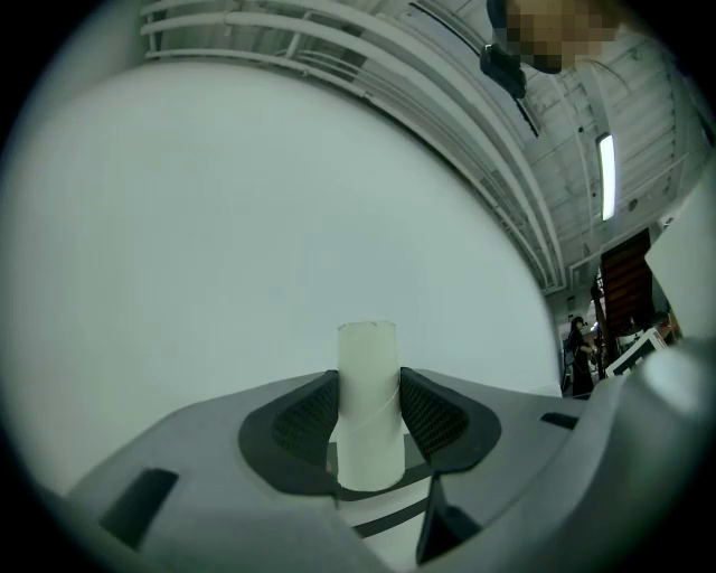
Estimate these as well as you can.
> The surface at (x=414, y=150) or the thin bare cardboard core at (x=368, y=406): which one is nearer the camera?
thin bare cardboard core at (x=368, y=406)
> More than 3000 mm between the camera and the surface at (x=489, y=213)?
no
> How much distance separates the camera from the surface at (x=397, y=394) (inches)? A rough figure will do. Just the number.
4
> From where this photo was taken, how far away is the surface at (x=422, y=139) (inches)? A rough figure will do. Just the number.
36
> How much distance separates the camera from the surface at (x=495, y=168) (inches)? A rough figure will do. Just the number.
39
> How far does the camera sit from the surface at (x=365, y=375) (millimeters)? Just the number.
99
